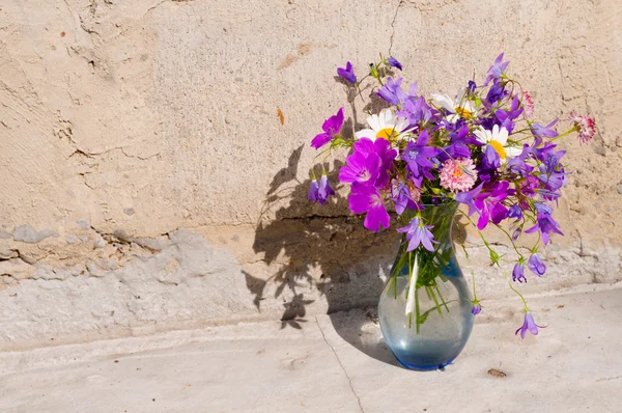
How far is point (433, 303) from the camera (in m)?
1.60
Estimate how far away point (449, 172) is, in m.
1.54
